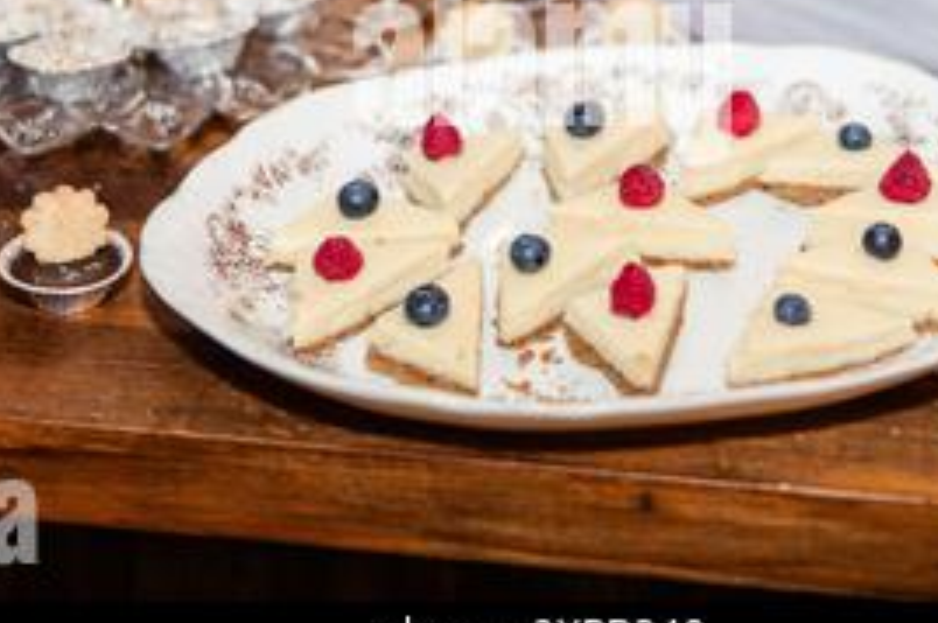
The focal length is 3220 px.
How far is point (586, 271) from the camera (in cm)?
119.8
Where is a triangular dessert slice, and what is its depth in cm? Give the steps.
Position in the image: (813, 334)
Edges: (729, 355), (911, 323)
Span in pixels = √((911 - 729)² + (355 - 323)²) = 185 px
True span ≈ 6.6 cm
Distance = focal length × true span / span in pixels = 3220 × 6.6 / 185 = 114.9 cm
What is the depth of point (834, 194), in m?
1.259
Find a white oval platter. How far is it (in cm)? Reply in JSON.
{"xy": [530, 99], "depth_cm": 130.8}
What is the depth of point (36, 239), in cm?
121.6
